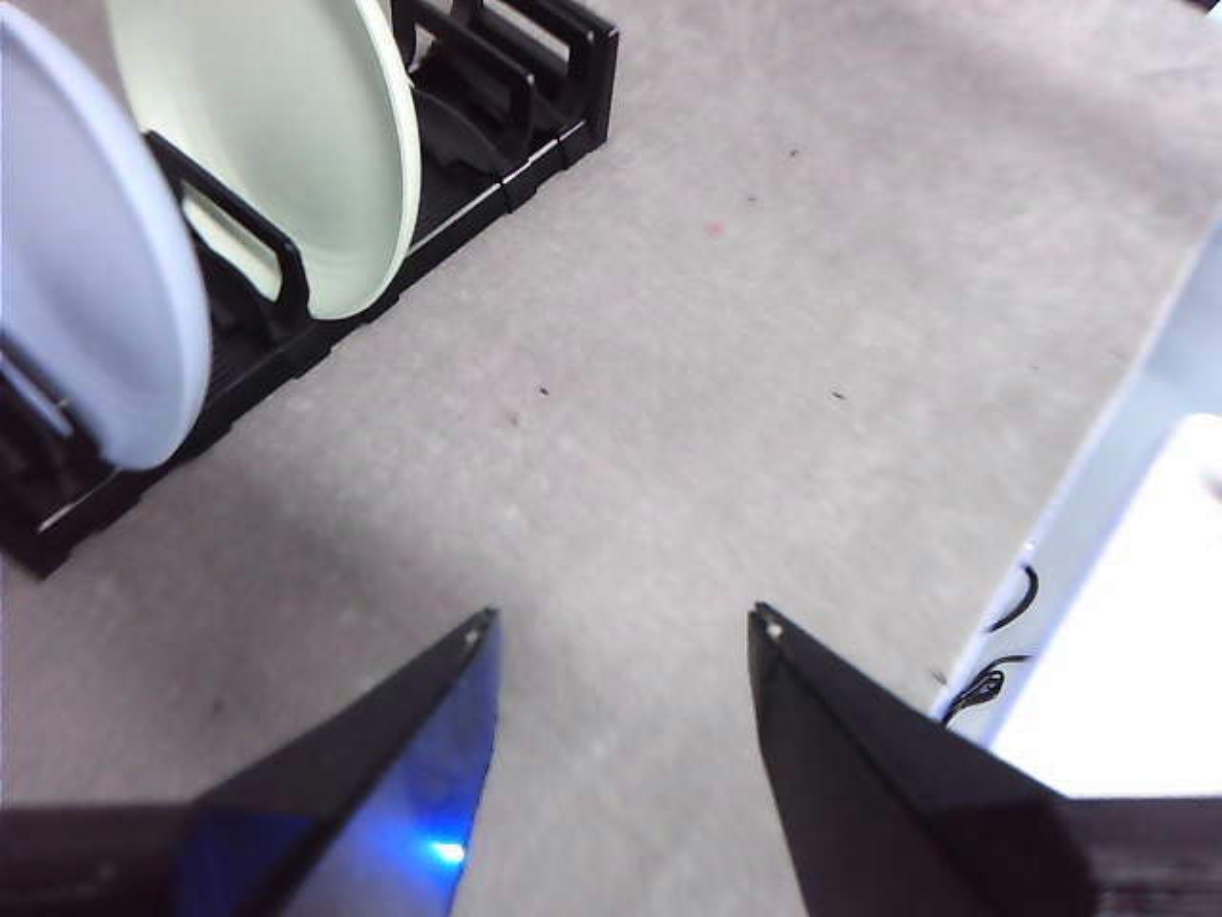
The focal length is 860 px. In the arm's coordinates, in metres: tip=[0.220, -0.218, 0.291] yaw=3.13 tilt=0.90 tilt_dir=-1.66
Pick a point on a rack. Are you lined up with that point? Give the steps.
Rack: at (514, 132)
Where the gripper would land if it went straight down: (570, 871)
Error right in the image ≈ -0.043 m
Error up in the image ≈ 0.378 m
Image right, in the arm's axes = (cos(yaw), sin(yaw)) = (cos(3.13), sin(3.13)) = (-1.000, 0.012)
Image up, in the arm's axes = (-sin(yaw), cos(yaw)) = (-0.012, -1.000)
Move = error right · image right + error up · image up = -0.043 · (-1.000, 0.012) + 0.378 · (-0.012, -1.000) = (0.038, -0.379) m
Goal = tip + move = (0.220, -0.218) + (0.038, -0.379) = (0.258, -0.597) m
Length of the move = √(0.038² + (-0.379)²) = 0.381 m
Lined up (within 0.02 m)? 0.381 ≥ 0.02, so no
